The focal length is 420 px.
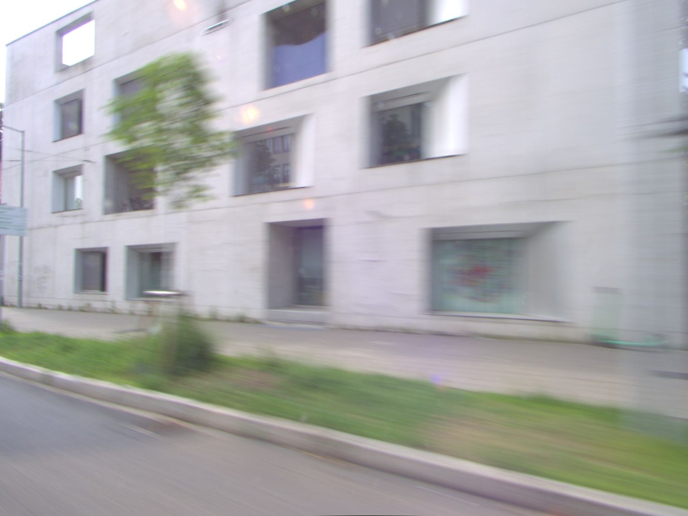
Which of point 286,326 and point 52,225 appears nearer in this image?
point 286,326

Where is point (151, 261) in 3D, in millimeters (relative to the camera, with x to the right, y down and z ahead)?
(-8233, 155, 18557)

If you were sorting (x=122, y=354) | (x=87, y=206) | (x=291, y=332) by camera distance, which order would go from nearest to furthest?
(x=122, y=354)
(x=291, y=332)
(x=87, y=206)

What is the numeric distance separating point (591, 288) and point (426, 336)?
3.80 m

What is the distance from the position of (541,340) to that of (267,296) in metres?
8.17

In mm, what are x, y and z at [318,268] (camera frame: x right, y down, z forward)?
(-848, 348, 14431)

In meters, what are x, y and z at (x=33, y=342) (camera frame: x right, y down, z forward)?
(-7.04, 1.86, 9.98)

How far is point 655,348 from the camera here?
3.59m

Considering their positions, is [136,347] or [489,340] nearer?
[136,347]

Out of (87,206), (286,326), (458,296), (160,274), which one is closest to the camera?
(458,296)

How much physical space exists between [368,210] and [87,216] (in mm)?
14343

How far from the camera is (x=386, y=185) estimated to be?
11280 millimetres

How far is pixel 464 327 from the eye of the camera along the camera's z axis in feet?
32.8

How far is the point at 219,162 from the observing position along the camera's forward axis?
7356mm

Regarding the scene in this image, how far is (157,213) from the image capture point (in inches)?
658

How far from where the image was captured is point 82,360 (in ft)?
24.3

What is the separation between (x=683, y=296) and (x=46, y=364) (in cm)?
1161

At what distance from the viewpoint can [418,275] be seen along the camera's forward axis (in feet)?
35.1

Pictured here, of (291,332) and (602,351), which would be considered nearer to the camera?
(602,351)

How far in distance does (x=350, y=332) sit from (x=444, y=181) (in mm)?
4474

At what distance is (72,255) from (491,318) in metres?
18.9

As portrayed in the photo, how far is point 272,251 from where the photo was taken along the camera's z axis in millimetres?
13847

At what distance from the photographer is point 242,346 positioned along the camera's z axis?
9269 millimetres
